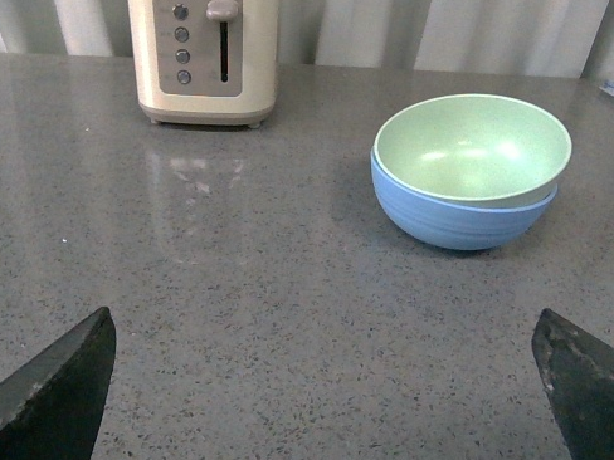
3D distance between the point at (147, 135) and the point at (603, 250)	17 inches
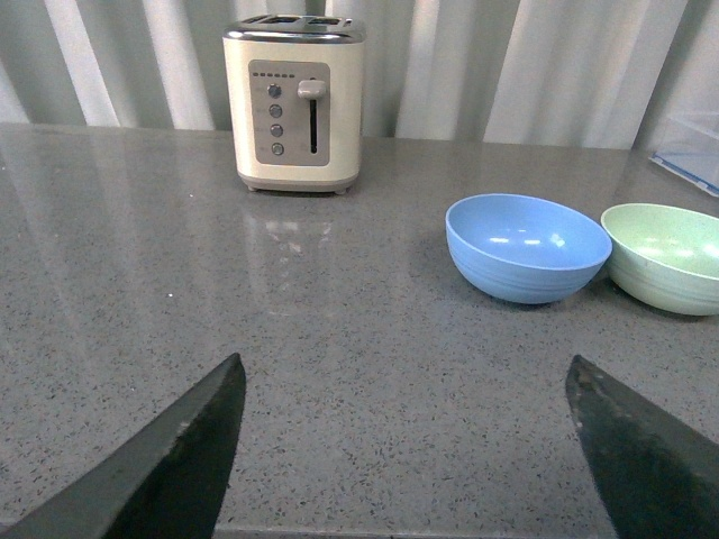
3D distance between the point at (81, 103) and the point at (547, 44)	31 inches
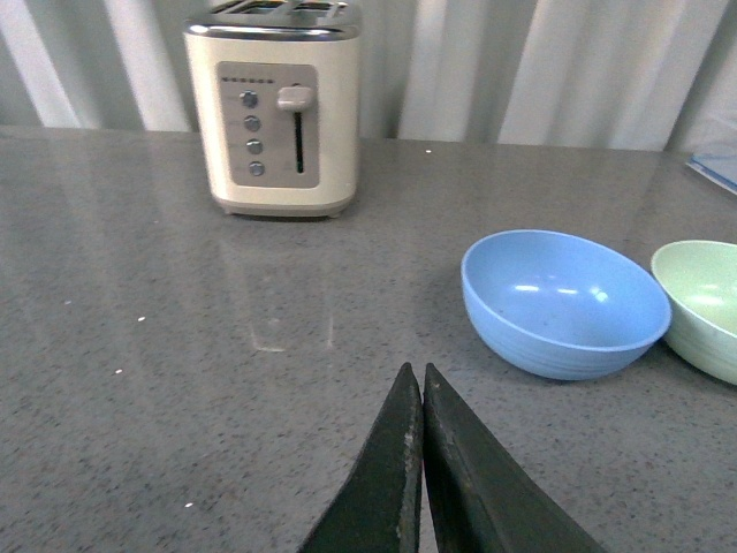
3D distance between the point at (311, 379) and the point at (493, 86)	22 inches
